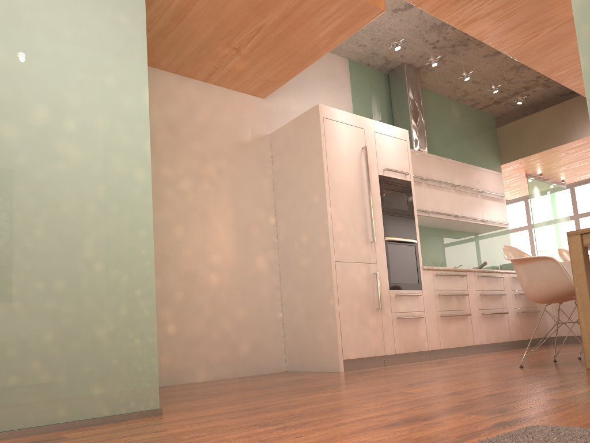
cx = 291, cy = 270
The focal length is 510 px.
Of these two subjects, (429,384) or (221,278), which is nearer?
(429,384)

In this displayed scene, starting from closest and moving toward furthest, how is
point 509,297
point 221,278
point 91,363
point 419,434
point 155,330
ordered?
1. point 419,434
2. point 91,363
3. point 155,330
4. point 221,278
5. point 509,297

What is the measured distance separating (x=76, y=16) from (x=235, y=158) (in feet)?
7.89

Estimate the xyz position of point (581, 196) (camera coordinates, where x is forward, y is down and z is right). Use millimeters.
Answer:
(10821, -1584, 6167)

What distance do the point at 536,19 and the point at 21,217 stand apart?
14.1ft

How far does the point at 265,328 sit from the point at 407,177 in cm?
202

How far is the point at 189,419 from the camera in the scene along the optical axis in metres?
2.07

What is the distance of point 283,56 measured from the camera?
4.23 metres

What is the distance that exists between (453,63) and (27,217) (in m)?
5.50

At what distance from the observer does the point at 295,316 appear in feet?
14.9

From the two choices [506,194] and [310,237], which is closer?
[310,237]

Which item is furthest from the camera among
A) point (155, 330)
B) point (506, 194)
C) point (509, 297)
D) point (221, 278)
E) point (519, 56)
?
point (506, 194)

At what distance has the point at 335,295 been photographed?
417 centimetres

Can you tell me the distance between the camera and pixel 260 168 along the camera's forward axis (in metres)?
4.80

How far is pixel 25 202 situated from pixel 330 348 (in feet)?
8.88

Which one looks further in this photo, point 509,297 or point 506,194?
point 506,194

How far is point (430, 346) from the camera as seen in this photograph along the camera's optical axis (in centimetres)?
482

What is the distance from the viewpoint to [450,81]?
649 cm

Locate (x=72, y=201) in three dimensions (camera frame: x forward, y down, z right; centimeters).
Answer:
(216, -29, -93)

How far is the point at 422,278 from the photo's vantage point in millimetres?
4898

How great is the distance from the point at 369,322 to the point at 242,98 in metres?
2.39

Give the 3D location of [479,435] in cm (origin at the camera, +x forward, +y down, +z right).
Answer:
(138, 45, 51)

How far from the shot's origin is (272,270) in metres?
4.72
